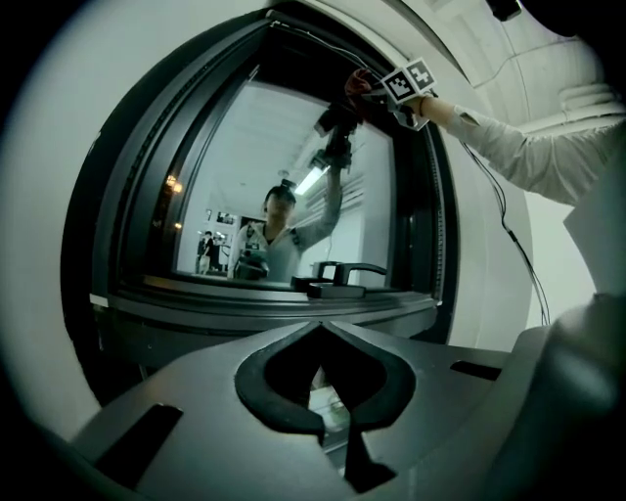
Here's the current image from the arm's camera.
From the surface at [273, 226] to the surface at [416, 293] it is 69.5 cm.
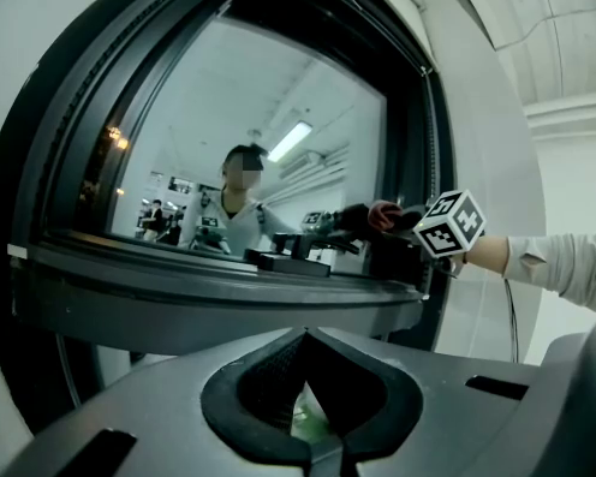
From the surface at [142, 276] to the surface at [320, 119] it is 256.7 cm.
